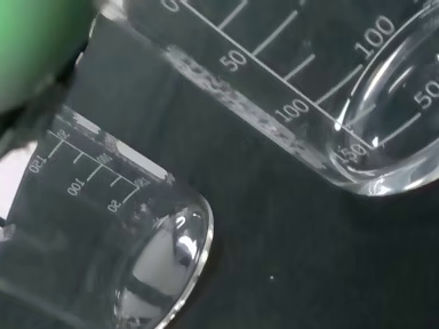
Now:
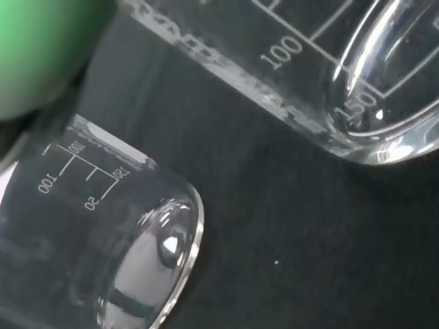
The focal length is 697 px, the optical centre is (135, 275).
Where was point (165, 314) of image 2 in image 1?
[175, 312]
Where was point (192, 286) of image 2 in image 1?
[200, 289]
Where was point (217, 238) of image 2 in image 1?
[224, 248]
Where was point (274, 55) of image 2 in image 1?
[286, 112]
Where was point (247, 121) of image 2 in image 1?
[258, 140]
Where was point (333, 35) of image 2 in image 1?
[332, 100]
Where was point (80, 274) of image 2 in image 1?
[100, 268]
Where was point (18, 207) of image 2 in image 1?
[49, 206]
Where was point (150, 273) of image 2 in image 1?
[163, 271]
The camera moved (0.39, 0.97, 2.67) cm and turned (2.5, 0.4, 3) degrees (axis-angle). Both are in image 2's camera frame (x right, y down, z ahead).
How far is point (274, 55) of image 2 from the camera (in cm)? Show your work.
Match in image 1: (286, 112)
Lens distortion: small
Without the rotation = (286, 112) rotated by (-2.5, -0.4, -3) degrees = (272, 137)
Disparity in y = 137 - 55 = 82 px
Pixels from centre = 137 - 275 = -138 px
Depth = (focal length · move down - pixels from centre · move ahead) / disparity = (697 · 0.97 - (-138) · 2.67) / 82 = (676.09 - (-368.46)) / 82 = 1044.55 / 82 = 12.7 cm
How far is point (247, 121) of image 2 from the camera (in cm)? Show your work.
Match in image 1: (258, 140)
Lens distortion: small
Without the rotation = (258, 140) rotated by (-2.5, -0.4, -3) degrees = (246, 165)
Disparity in y = 165 - 121 = 44 px
Pixels from centre = 165 - 275 = -110 px
Depth = (focal length · move down - pixels from centre · move ahead) / disparity = (697 · 0.97 - (-110) · 2.67) / 44 = (676.09 - (-293.7)) / 44 = 969.79 / 44 = 22.0 cm
